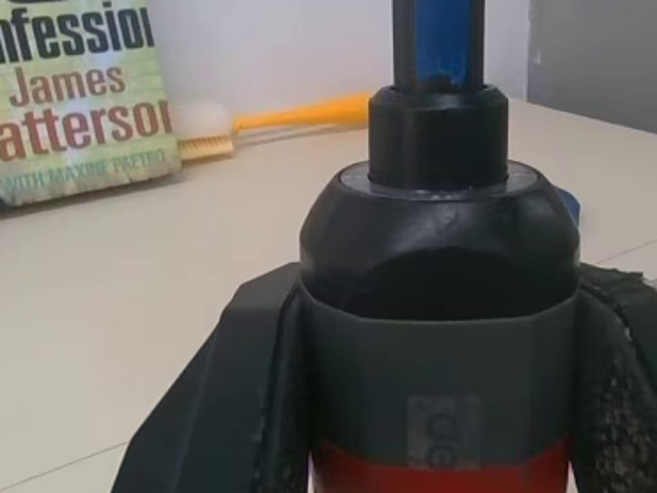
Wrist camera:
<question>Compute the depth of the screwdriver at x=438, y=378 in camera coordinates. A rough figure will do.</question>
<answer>From the viewpoint of this photo, the screwdriver at x=438, y=378 is 3 inches away.</answer>
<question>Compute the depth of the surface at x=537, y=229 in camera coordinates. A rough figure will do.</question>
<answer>From the viewpoint of this photo, the surface at x=537, y=229 is 3 inches away.</answer>
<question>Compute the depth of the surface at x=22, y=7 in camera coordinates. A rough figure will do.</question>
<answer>From the viewpoint of this photo, the surface at x=22, y=7 is 22 inches away.</answer>
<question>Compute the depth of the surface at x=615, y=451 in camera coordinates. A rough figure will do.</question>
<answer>From the viewpoint of this photo, the surface at x=615, y=451 is 3 inches away.</answer>
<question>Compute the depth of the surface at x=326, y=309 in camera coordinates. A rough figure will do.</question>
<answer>From the viewpoint of this photo, the surface at x=326, y=309 is 3 inches away.</answer>
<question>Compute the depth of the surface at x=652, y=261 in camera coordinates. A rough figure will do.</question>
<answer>From the viewpoint of this photo, the surface at x=652, y=261 is 15 inches away.</answer>
